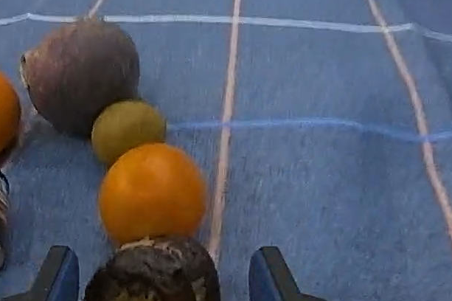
Which way does the purple fruit at pixel (83, 66) travel if it's shoved inward, toward the photo's middle, right or left?
=> right
If the image centre were the origin and the x-axis pointed left, would the purple fruit at pixel (83, 66)'s x value be negative or positive?
=> positive
